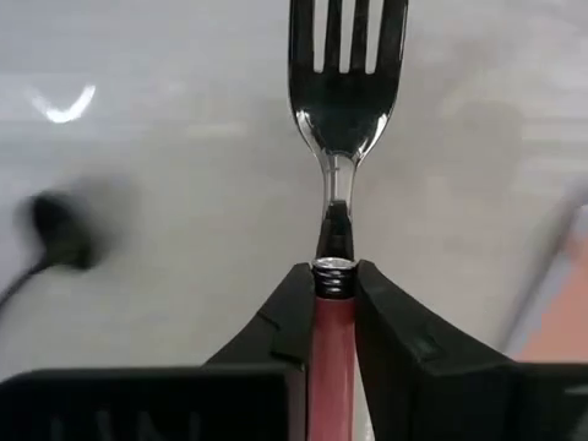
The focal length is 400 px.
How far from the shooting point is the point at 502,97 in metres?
0.14

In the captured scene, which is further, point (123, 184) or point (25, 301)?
point (25, 301)

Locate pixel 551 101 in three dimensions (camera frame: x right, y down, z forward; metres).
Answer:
(0.088, -0.041, 0.132)

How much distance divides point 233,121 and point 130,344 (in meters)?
0.14

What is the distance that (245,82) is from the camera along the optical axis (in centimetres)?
15.1

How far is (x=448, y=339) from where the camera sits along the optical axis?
6.7cm

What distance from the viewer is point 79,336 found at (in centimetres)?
22.4

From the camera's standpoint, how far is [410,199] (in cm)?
15.6

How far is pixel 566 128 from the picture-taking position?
0.440 feet

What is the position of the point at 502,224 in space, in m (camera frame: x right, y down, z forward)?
(0.082, 0.002, 0.152)

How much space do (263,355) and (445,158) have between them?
0.12 metres

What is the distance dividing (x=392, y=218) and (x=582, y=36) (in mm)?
87

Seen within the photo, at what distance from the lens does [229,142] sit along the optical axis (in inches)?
6.40

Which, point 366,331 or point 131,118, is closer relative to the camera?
point 366,331

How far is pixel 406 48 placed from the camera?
0.14 metres

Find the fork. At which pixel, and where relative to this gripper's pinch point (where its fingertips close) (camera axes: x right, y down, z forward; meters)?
(348, 77), offset (0.000, -0.055, -0.008)

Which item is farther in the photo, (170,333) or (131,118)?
(170,333)

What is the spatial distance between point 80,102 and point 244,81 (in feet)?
0.24
